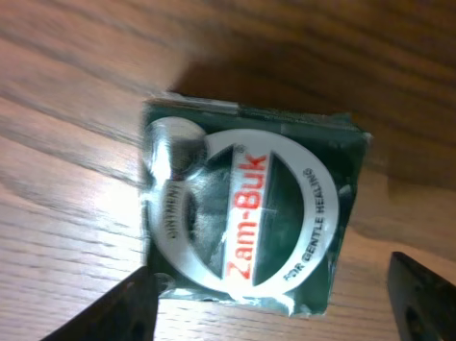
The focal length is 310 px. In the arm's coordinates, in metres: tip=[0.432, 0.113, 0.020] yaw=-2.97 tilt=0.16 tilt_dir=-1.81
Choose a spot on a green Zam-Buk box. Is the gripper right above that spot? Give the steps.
Green Zam-Buk box: pixel (251, 226)
Where the gripper would land: (262, 285)
Offset right in the image: about -0.003 m
Offset up in the image: about 0.023 m
Image right, in the arm's axes = (cos(yaw), sin(yaw)) = (cos(-2.97), sin(-2.97)) = (-0.985, -0.171)
Image up, in the arm's axes = (-sin(yaw), cos(yaw)) = (0.171, -0.985)
Move = offset right * image right + offset up * image up = -0.003 * (-0.985, -0.171) + 0.023 * (0.171, -0.985) = (0.007, -0.022) m
Target = tip + move = (0.432, 0.113) + (0.007, -0.022) = (0.439, 0.091) m
Distance to move = sqrt(0.007^2 + (-0.022)^2) = 0.023 m
Lined up (within 0.02 m)? 0.023 >= 0.02, so no
